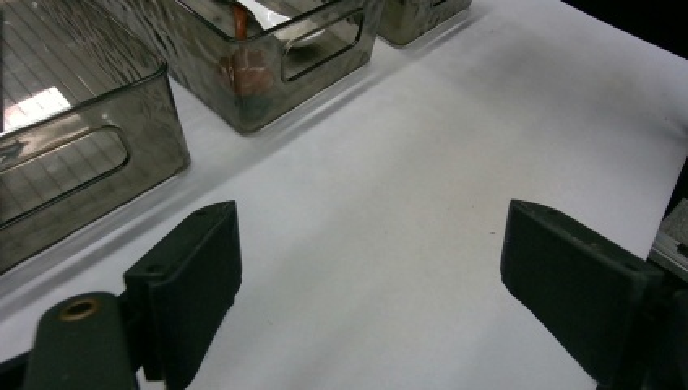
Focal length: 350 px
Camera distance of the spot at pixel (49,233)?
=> 0.181 m
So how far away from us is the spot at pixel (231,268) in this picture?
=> 0.088 m
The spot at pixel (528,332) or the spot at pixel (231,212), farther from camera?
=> the spot at pixel (528,332)
